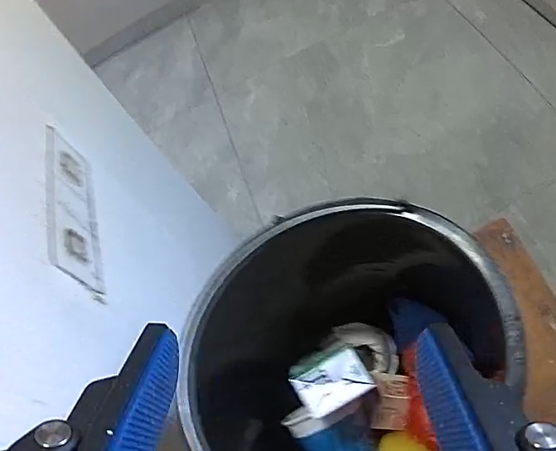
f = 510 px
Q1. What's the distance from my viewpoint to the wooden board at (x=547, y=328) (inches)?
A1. Roughly 20.1 inches

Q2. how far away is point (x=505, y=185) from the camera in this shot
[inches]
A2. Roughly 42.0 inches

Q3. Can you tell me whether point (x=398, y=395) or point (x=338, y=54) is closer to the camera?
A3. Point (x=398, y=395)

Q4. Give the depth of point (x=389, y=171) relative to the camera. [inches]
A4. Roughly 47.0 inches

